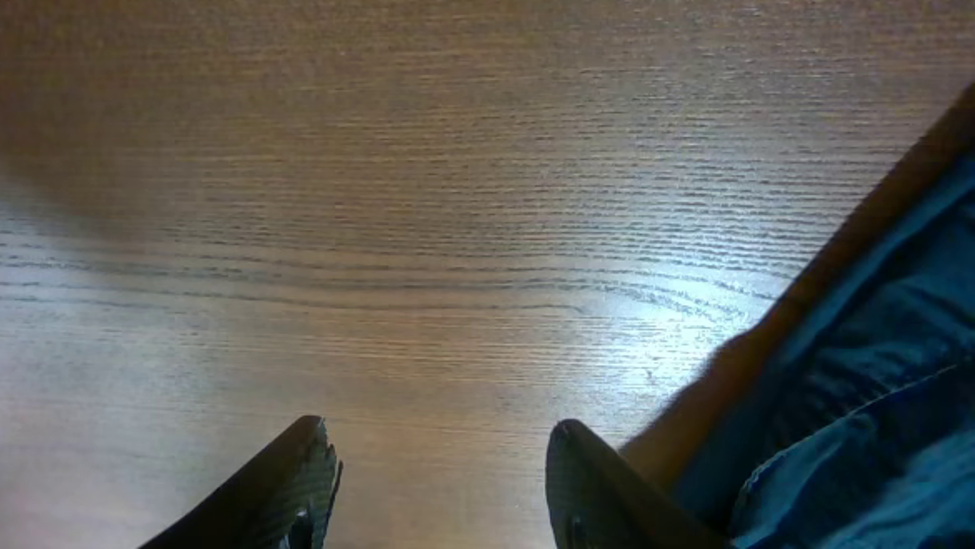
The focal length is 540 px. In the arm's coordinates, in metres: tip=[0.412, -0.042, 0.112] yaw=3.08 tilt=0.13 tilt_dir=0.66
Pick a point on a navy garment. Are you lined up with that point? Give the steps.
Navy garment: at (839, 451)
Going straight down, the gripper lands at: (470, 182)
Error right in the picture ≈ 0.146 m
Error up in the picture ≈ -0.091 m
Picture right, in the arm's axes = (cos(yaw), sin(yaw)) = (cos(3.08), sin(3.08)) = (-0.998, 0.062)
Picture up, in the arm's axes = (-sin(yaw), cos(yaw)) = (-0.062, -0.998)
Move = error right * picture right + error up * picture up = 0.146 * (-0.998, 0.062) + (-0.091) * (-0.062, -0.998) = (-0.140, 0.100) m
Goal = tip + move = (0.412, -0.042) + (-0.140, 0.100) = (0.272, 0.058) m
Distance to move = sqrt((-0.140)^2 + 0.100^2) = 0.172 m
Lined up (within 0.02 m)? 0.172 >= 0.02, so no
